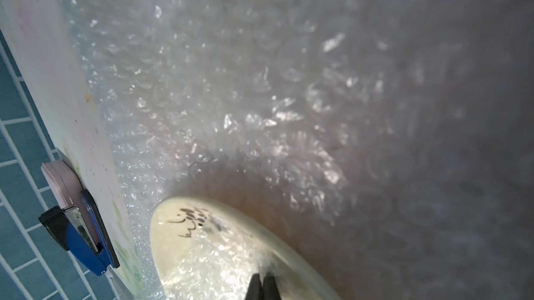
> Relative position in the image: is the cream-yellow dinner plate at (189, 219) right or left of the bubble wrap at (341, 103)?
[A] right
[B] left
[B] left
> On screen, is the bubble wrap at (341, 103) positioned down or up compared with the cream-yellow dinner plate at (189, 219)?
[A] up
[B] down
[A] up
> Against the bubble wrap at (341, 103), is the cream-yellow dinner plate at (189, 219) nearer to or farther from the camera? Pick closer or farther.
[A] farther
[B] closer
[A] farther
